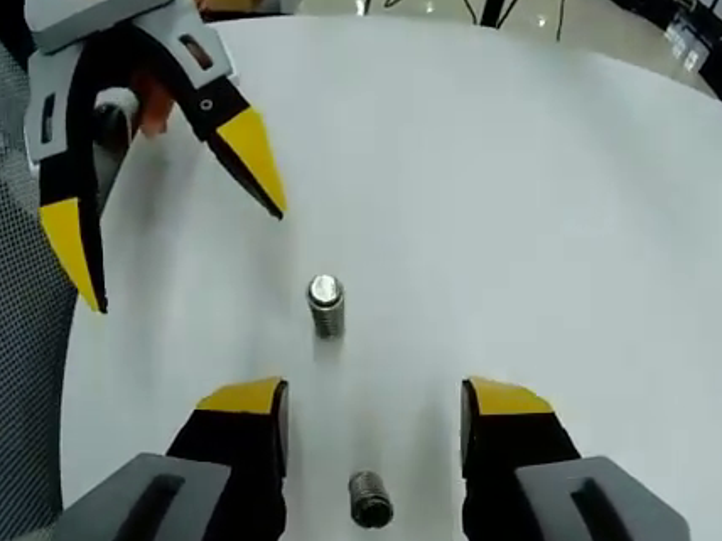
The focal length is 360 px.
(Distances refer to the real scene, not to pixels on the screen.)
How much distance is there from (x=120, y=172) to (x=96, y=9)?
0.544 feet

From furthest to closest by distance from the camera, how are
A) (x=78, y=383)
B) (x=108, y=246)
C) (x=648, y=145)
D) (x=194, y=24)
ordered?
1. (x=648, y=145)
2. (x=108, y=246)
3. (x=78, y=383)
4. (x=194, y=24)

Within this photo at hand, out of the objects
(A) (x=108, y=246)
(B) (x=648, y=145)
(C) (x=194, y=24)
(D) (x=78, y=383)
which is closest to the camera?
(C) (x=194, y=24)

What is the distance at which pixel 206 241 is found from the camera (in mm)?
210

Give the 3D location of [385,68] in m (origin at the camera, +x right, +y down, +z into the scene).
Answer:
(0.023, -0.187, 0.293)

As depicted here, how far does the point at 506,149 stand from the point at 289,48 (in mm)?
234

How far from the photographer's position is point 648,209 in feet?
0.797

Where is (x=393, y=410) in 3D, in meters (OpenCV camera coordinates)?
(0.017, 0.073, 0.176)

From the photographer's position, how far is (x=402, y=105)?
270mm

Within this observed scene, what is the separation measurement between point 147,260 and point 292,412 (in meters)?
0.131

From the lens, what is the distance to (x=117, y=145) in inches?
9.19

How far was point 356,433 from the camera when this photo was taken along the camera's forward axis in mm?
169

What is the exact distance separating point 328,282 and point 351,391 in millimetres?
69

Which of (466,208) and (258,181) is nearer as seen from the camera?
(258,181)

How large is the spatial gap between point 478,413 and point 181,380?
15.6cm

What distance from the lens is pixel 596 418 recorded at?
172mm

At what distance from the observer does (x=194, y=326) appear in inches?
7.38

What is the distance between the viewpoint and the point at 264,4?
1568 millimetres

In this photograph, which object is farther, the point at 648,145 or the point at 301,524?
the point at 648,145

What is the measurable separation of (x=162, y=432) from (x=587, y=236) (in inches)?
12.00

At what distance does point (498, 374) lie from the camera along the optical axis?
185 millimetres

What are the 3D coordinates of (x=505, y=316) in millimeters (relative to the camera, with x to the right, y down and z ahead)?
(85, 29, 200)
